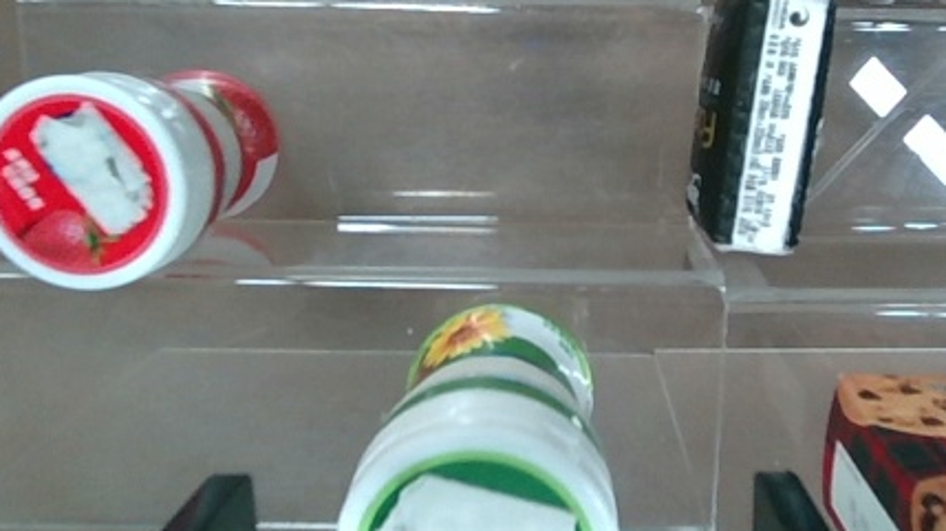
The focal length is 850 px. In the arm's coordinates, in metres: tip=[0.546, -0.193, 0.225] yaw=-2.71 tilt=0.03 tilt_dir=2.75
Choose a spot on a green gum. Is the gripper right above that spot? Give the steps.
Green gum: at (484, 525)
Spot straight below the gripper: (508, 477)
Gap right in the image ≈ -0.005 m
Gap up in the image ≈ -0.009 m
Image right, in the arm's axes = (cos(yaw), sin(yaw)) = (cos(-2.71), sin(-2.71)) = (-0.908, -0.418)
Image up, in the arm's axes = (-sin(yaw), cos(yaw)) = (0.418, -0.908)
Move = gap right × image right + gap up × image up = -0.005 × (-0.908, -0.418) + (-0.009) × (0.418, -0.908) = (0.001, 0.010) m
New position = tip + move = (0.546, -0.193) + (0.001, 0.010) = (0.547, -0.183) m
Distance to move = √(0.001² + 0.010²) = 0.010 m
Lined up (within 0.02 m)? 0.010 < 0.02, so yes
